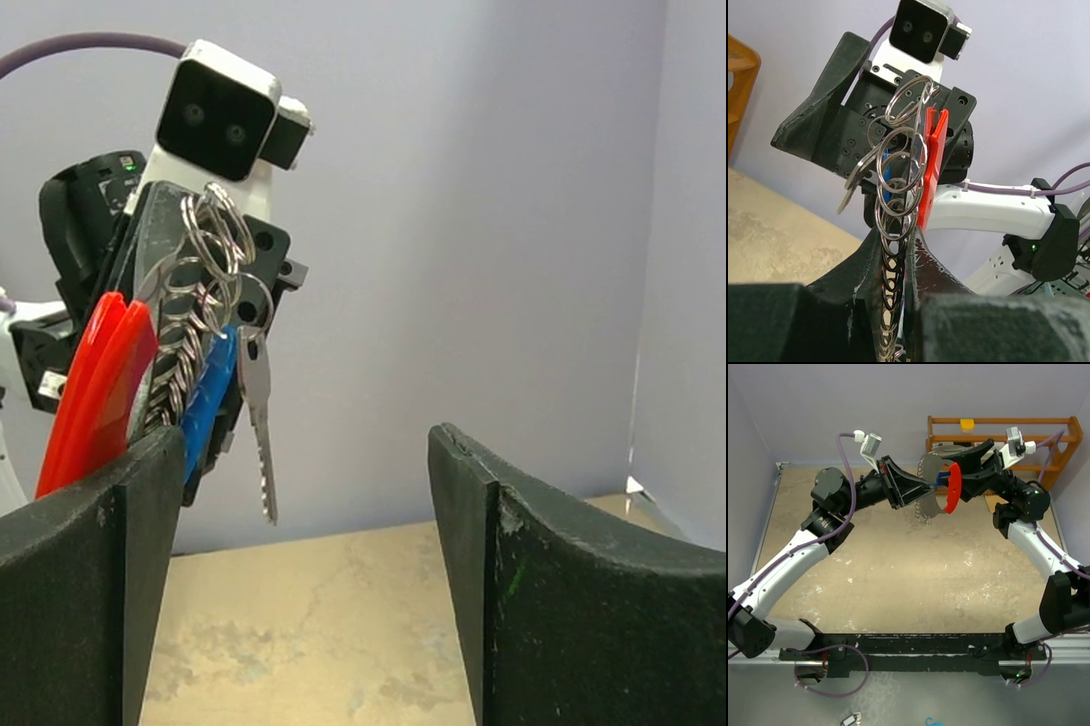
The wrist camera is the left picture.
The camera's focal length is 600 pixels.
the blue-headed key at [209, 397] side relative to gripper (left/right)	left
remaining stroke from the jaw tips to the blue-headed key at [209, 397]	0.030 metres
